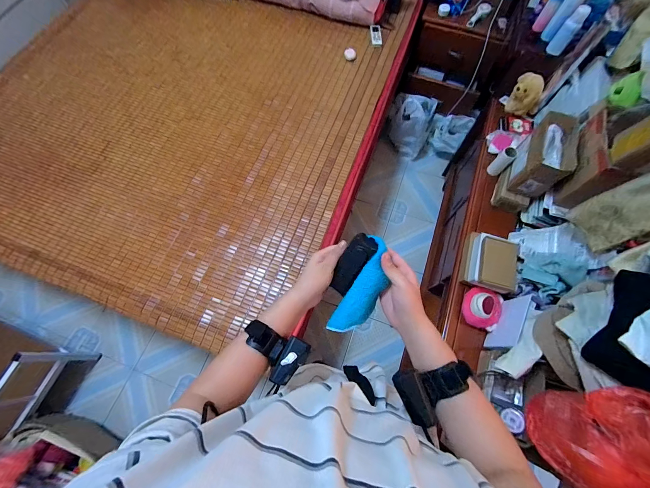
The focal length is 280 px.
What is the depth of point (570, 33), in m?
0.860
